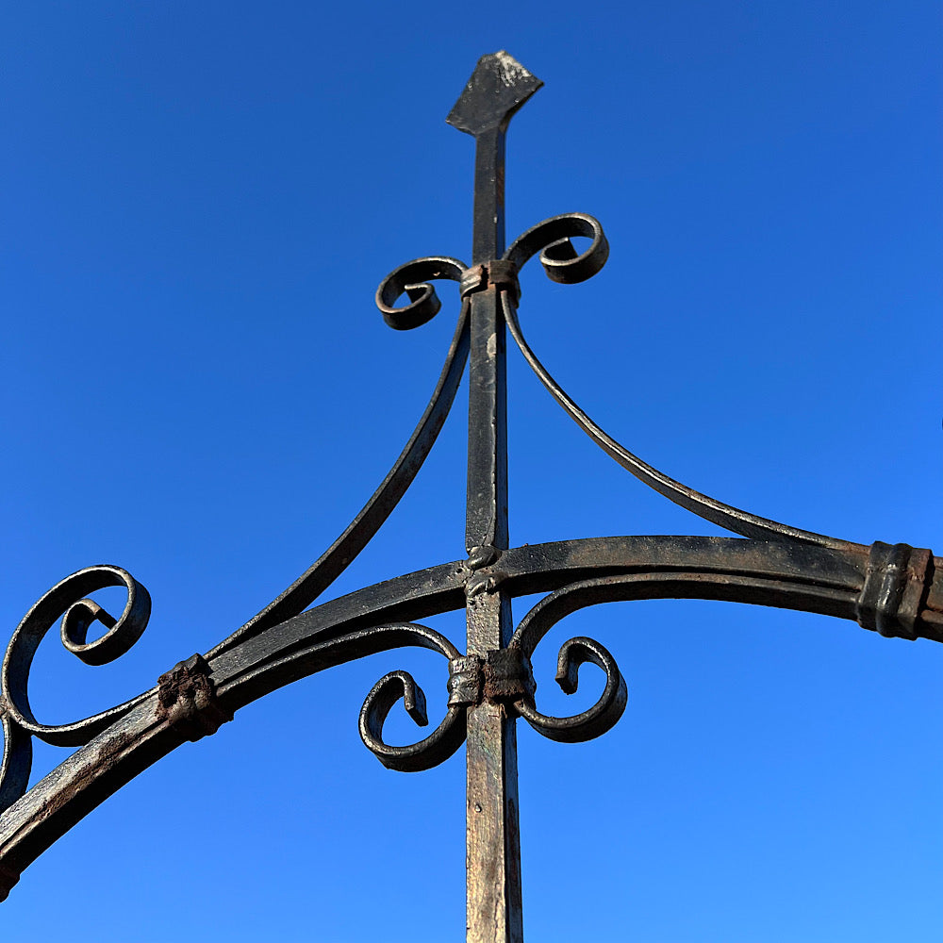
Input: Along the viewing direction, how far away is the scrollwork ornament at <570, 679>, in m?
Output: The depth is 0.859m.
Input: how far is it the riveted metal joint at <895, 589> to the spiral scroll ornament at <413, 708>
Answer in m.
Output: It's about 0.238m.
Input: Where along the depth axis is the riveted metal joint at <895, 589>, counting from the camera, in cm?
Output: Roughly 83.2cm.
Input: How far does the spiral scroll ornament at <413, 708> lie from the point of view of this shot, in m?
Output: Estimated at 0.878m.
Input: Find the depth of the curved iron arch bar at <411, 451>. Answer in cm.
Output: Roughly 98.4cm.
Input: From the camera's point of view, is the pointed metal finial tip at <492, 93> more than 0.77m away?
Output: Yep.
